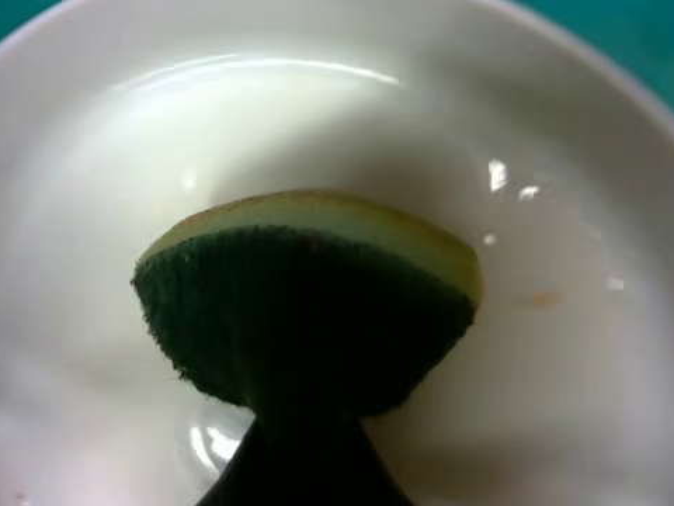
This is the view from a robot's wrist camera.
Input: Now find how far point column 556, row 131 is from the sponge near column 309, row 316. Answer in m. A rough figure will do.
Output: 0.06
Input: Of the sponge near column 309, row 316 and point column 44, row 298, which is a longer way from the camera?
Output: point column 44, row 298
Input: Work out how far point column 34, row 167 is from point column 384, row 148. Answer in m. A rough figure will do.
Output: 0.08
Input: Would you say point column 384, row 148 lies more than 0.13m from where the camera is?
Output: nope
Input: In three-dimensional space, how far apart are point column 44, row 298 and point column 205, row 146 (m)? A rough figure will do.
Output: 0.06
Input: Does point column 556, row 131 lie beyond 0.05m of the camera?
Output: yep
